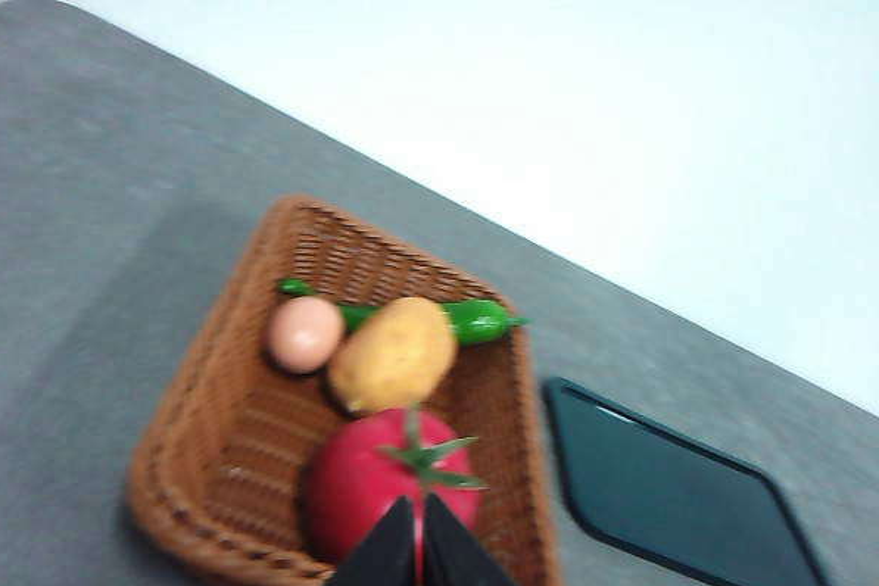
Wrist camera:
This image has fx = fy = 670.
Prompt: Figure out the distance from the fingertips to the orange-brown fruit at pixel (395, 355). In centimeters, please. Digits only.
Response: 24.9

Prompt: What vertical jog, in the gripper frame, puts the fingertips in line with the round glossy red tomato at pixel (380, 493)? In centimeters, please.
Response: 8.5 down

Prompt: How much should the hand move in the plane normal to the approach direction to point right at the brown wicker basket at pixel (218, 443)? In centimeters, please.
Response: 10.0 left / 8.7 down

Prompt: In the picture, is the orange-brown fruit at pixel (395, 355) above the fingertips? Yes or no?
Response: Yes.

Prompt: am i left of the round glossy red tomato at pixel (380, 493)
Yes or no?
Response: No.

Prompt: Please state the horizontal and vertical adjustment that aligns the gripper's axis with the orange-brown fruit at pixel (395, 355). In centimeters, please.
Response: 1.4 left / 5.9 down

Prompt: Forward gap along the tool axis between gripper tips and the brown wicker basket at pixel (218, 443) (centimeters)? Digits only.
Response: 19.0

